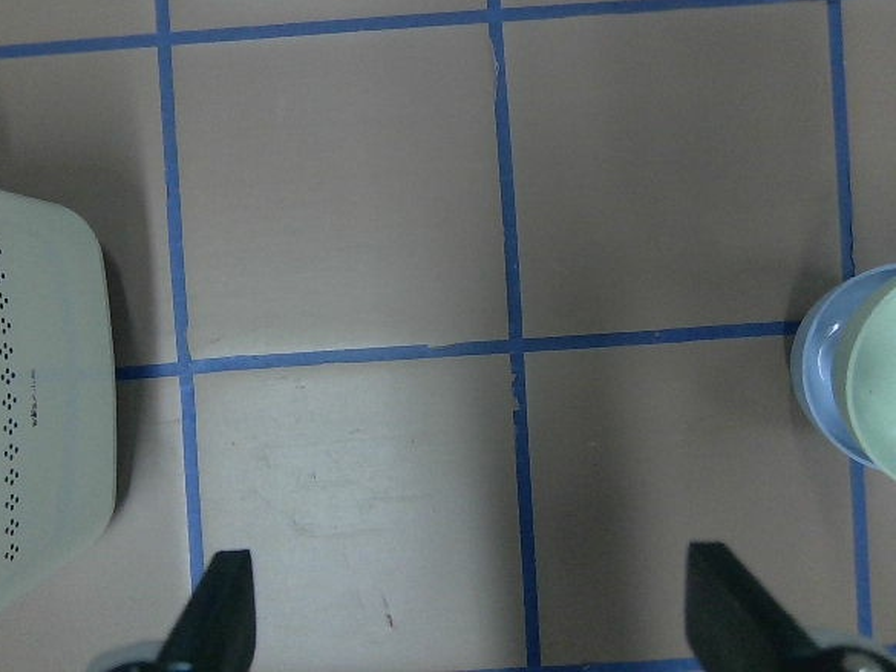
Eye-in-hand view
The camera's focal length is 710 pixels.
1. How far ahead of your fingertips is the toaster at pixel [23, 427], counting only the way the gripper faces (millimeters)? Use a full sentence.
Only counting the approach direction, the toaster at pixel [23, 427] is forward of the fingertip plane by 226 mm.
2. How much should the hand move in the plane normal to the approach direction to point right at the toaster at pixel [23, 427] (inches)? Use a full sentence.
Move the gripper 8.9 in to the left and 1.4 in down.
